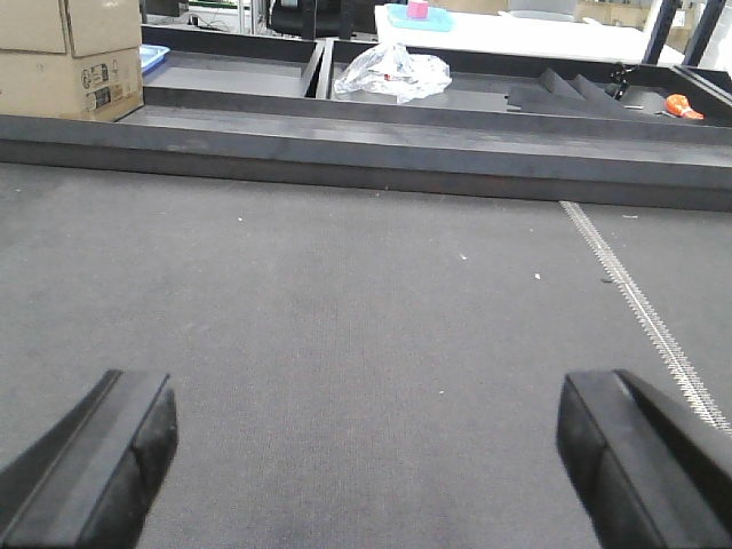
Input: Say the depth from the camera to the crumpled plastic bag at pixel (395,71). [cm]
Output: 163.7
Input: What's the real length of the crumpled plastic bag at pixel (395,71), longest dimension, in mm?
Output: 308
